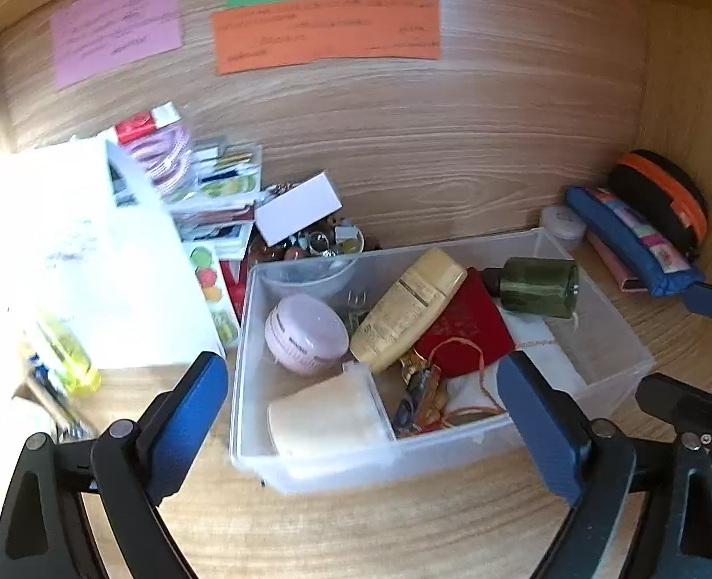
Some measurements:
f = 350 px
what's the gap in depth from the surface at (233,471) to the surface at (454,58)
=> 6 centimetres.
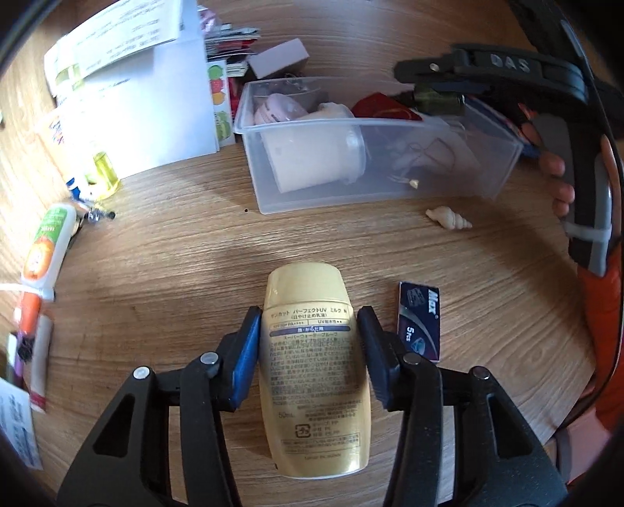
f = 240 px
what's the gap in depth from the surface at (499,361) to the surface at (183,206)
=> 8 centimetres.
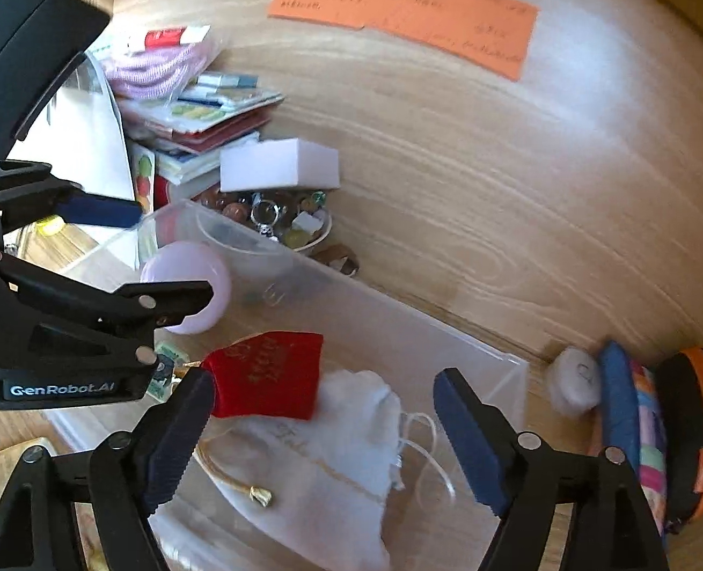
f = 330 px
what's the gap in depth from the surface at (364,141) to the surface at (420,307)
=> 5 centimetres.
